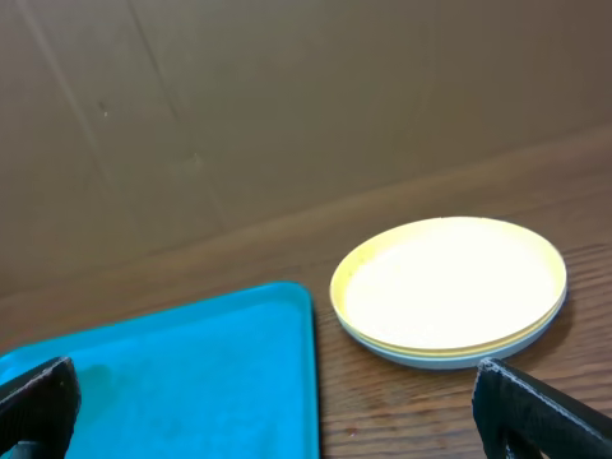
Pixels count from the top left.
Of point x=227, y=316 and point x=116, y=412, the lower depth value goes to point x=116, y=412.
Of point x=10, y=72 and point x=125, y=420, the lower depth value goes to point x=125, y=420.
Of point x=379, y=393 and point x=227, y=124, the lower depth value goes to point x=379, y=393.
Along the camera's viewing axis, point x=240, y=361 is 37.2 cm out.
